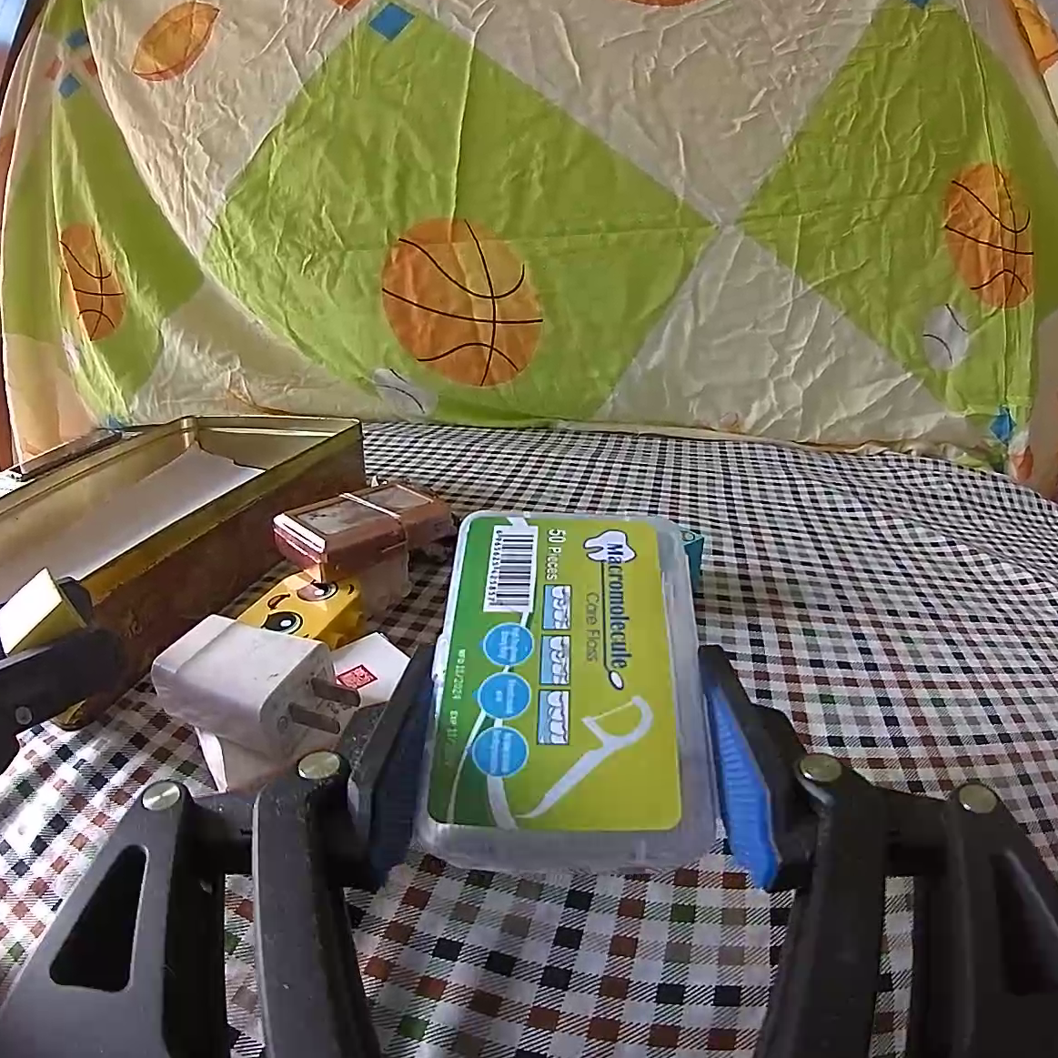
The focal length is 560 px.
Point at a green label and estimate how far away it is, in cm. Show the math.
Location: (557, 710)
Edge pixels: (443, 673), (671, 673)
Apparent size = 671 - 443 = 228 px
Physical size ≈ 4.2 cm
Distance = focal length × physical size / apparent size = 560 × 4.2 / 228 = 10.3 cm
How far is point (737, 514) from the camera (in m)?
0.372
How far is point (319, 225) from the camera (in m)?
0.453
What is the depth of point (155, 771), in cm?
13.8
